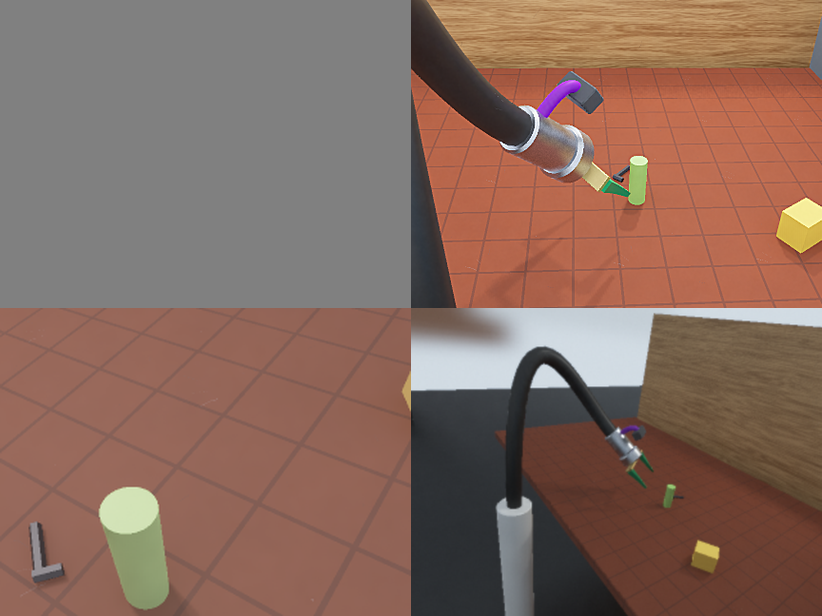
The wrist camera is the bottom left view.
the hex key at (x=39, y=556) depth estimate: 23.1 cm.
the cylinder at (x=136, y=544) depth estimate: 17.4 cm.
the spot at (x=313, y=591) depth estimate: 22.6 cm.
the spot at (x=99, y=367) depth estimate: 36.8 cm.
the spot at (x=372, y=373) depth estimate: 35.4 cm.
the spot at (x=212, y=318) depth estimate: 41.5 cm.
